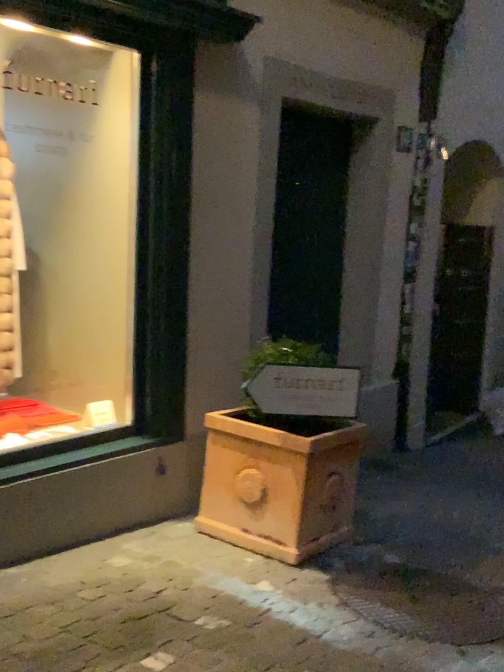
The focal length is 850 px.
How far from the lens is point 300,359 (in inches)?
149

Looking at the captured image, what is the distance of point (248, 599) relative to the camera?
10.5 ft

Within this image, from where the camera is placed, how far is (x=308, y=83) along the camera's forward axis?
469 centimetres

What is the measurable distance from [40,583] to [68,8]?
7.14 ft

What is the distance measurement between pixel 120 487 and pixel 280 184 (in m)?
1.96

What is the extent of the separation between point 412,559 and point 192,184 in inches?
80.2

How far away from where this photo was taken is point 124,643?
2.76 meters

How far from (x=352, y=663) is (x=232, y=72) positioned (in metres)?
2.81

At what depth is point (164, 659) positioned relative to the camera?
8.82 ft

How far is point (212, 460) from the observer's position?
3.89m

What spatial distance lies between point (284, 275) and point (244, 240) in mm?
601

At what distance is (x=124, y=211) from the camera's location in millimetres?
3932

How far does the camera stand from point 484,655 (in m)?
2.92

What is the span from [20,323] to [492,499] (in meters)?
2.82

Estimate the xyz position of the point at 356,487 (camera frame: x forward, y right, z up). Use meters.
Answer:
(4.95, 0.61, -0.89)

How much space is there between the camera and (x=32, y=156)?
4.10 meters

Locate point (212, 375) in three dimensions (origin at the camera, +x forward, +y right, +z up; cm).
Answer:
(439, -20, -21)

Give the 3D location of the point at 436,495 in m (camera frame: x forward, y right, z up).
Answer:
(4.92, 1.07, -0.93)
